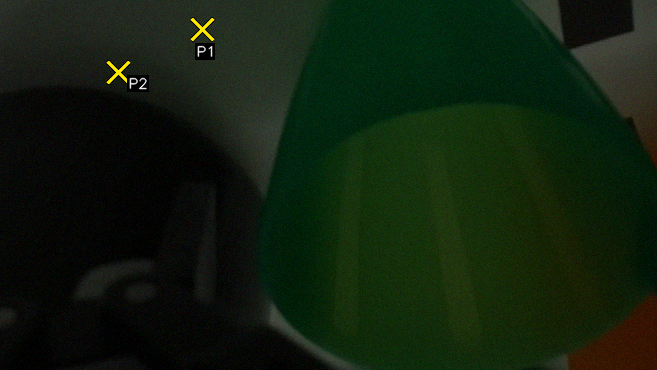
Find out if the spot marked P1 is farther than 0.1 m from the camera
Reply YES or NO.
YES

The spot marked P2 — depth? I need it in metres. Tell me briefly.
Approximately 0.218 m.

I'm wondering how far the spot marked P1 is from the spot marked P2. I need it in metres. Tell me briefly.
About 0.029 m, straight-line.

